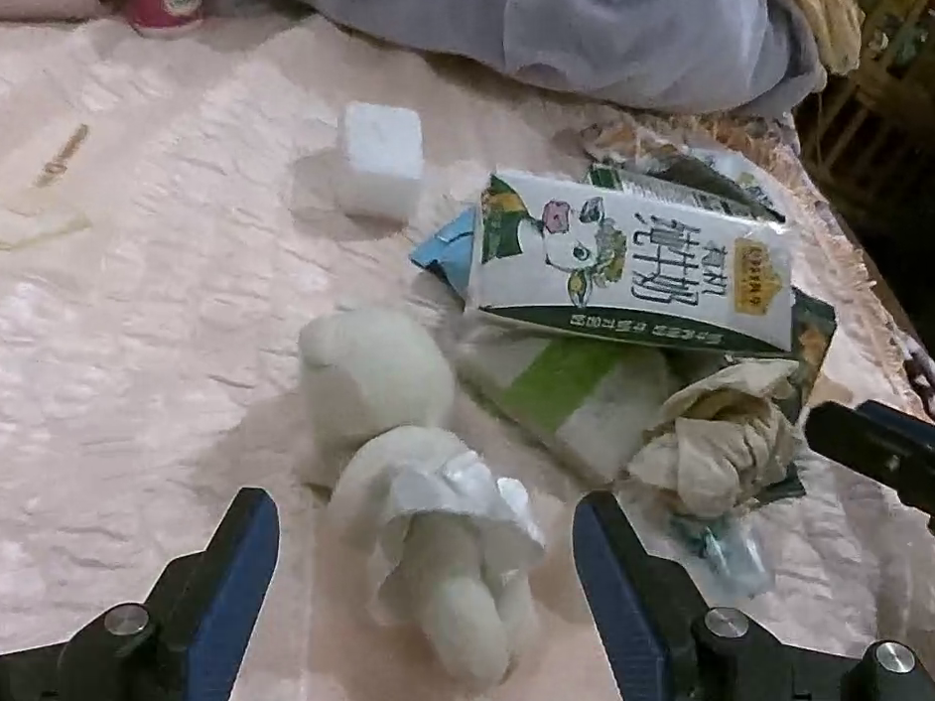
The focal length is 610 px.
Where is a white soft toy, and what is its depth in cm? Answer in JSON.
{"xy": [446, 534], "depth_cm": 14.3}
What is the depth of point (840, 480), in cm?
23.0
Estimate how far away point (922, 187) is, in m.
1.05
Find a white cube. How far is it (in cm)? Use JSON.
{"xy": [380, 140], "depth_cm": 27.3}
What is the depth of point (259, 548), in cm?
10.5
